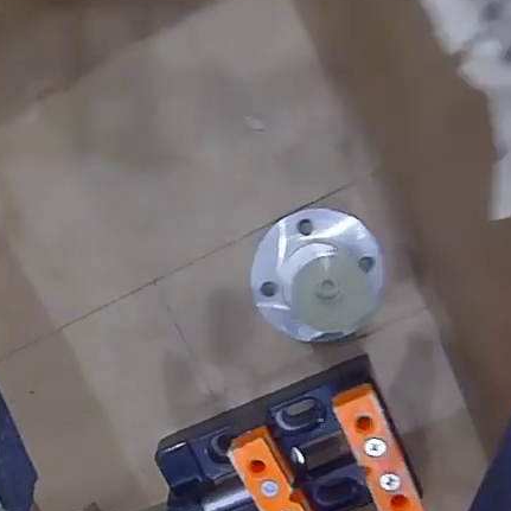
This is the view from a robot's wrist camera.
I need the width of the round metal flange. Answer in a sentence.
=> The round metal flange is approximately 0.057 m in width.
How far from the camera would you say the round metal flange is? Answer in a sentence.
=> The estimated depth of the round metal flange from the camera is 0.242 m.
